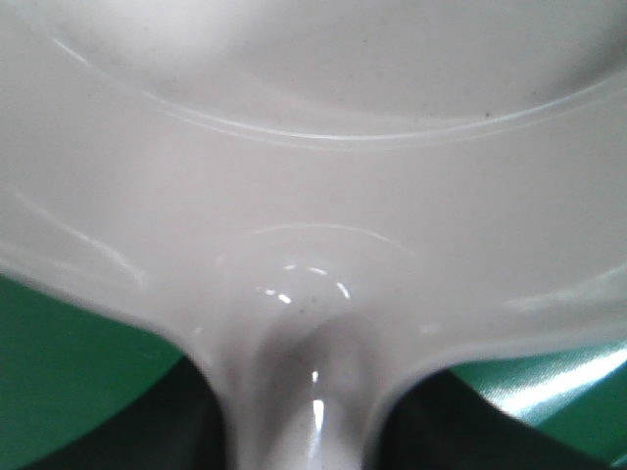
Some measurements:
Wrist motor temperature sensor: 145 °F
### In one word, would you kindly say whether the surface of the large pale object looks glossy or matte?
Glossy

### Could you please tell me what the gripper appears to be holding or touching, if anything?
A glossy, pale, curved object

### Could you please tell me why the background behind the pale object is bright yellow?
It's actually green, not yellow.

### i need the depth for the spot at (525,437)
Answer in millimetres. A rough figure will do.
64

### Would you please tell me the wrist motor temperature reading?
The wrist motor temperature reads 145 °F.

### Less than 200 mm from the camera: is that where the spot at (313,147) is? Yes or no?
Yes.

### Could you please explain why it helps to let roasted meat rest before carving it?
Resting lets the juices redistribute through the meat, so less liquid runs out when it is carved.

